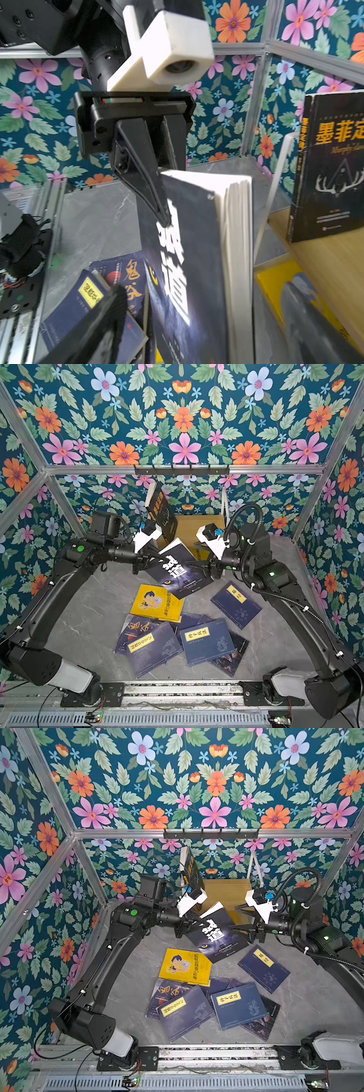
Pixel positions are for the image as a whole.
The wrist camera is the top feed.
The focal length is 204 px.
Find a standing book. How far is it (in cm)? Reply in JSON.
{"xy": [341, 164], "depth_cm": 29.4}
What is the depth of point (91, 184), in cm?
79.2
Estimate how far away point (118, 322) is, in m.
0.086
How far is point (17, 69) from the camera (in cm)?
54.0
